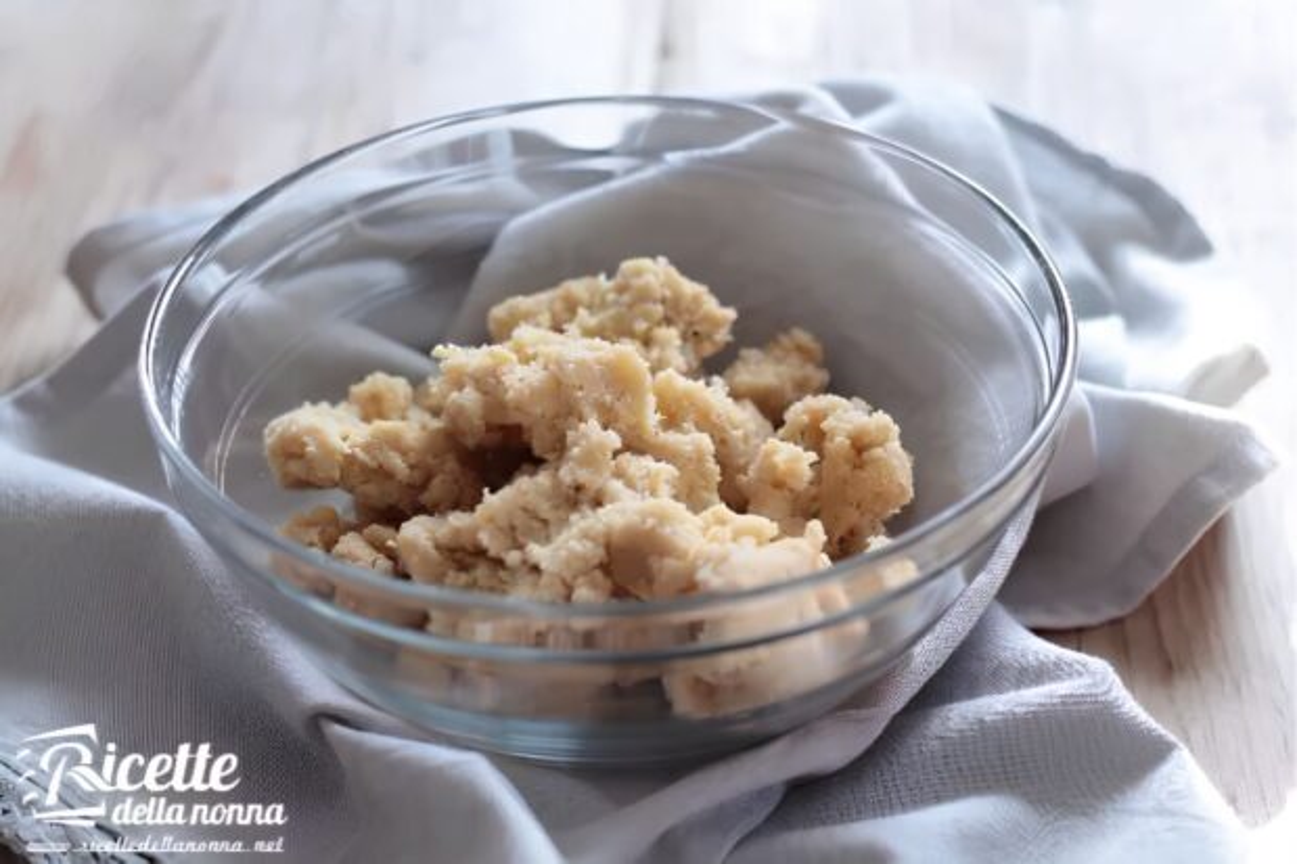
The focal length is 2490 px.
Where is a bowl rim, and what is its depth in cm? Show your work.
Pixel: (613, 605)
Opposite edges: (145, 388), (1074, 371)
Size in pixels = √((1074 − 145)² + (388 − 371)²) = 929 px
True size ≈ 21.1 cm
Distance = focal length × true size ÷ size in pixels = 2490 × 21.1 ÷ 929 = 56.6 cm
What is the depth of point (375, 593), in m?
0.544
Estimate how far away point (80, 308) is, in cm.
78.0
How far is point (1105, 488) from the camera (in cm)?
67.6
